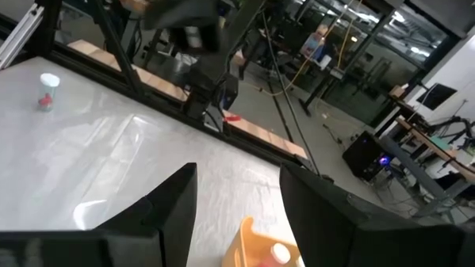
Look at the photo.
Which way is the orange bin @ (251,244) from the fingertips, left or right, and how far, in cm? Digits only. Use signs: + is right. 3.7
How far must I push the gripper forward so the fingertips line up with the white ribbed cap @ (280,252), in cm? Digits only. 17.3
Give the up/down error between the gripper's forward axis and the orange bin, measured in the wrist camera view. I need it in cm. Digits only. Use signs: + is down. 23.0
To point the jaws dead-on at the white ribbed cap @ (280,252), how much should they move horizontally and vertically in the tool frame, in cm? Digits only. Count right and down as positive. 7.1, 21.6
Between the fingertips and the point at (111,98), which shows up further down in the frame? the fingertips
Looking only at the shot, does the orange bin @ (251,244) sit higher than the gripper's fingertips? no
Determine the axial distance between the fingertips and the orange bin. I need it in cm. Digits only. 20.1
